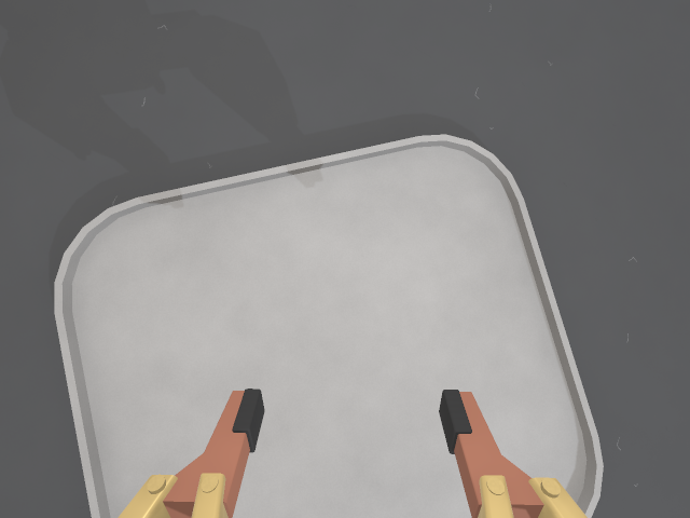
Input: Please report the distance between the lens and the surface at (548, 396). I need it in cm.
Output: ~19.8cm.
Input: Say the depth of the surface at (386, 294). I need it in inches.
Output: ~7.8in.
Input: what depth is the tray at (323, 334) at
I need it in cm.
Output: ~19.2cm.
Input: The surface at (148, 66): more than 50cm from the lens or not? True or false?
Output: False.
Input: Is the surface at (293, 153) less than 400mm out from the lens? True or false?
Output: True.
